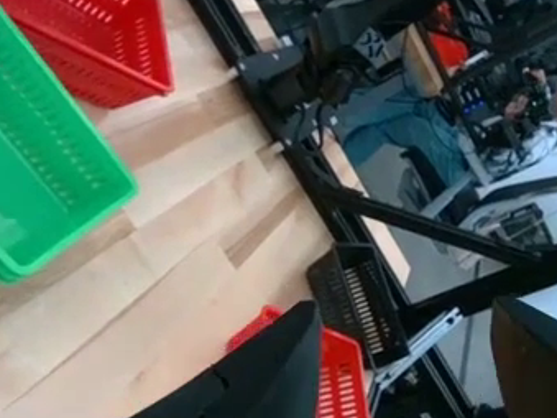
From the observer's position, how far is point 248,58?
71.0 cm

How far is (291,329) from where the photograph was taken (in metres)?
0.09

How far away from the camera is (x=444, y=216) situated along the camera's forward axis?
252.3 centimetres

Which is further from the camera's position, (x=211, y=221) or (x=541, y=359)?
(x=211, y=221)

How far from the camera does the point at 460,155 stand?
7.930 ft

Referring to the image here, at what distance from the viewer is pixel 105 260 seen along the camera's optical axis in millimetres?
432

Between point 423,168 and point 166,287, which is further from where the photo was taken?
point 423,168

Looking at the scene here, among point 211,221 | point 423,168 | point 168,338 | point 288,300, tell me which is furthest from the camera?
point 423,168

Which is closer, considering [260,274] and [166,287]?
[166,287]

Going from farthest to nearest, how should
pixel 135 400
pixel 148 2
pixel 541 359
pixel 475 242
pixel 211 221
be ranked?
pixel 475 242, pixel 211 221, pixel 148 2, pixel 135 400, pixel 541 359

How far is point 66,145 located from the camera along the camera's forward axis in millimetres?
384

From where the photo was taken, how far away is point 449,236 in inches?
27.12

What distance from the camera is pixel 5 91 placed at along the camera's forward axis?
380 mm

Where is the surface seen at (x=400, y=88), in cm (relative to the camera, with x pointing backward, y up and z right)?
(-210.3, 48.3, 48.9)

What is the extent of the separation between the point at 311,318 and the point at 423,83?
1964mm

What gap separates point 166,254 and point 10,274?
19.4 cm

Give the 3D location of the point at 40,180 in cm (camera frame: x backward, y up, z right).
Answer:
(-40.0, 1.9, -16.4)

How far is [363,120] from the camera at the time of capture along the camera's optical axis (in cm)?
274.9

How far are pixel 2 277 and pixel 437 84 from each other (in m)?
1.86

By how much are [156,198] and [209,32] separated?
29.6 centimetres

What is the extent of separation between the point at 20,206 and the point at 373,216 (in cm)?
44.8

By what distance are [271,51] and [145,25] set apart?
285mm

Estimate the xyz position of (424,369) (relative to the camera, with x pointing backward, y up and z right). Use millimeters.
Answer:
(-782, -245, 223)
